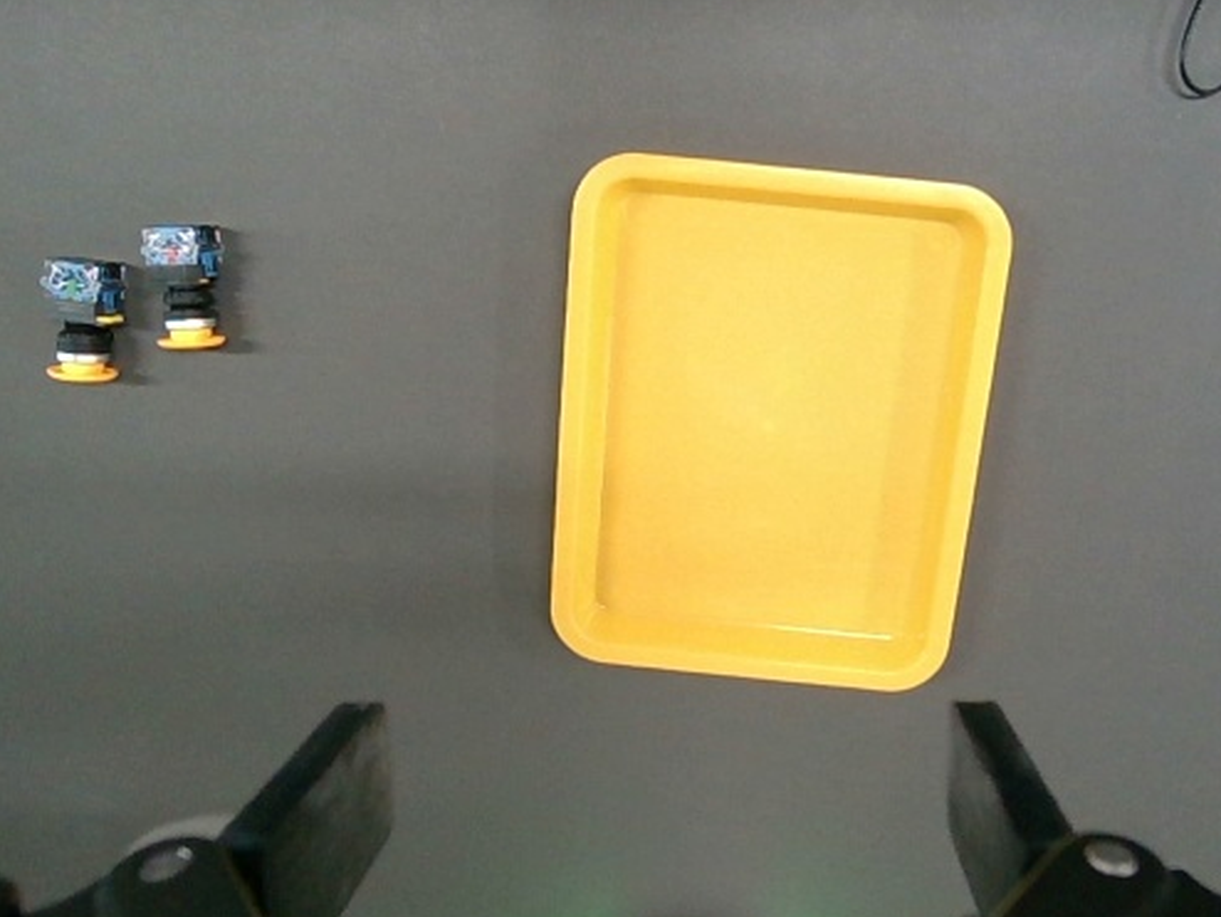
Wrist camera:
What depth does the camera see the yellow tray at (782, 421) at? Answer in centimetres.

62.8

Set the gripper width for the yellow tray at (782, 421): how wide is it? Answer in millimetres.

266

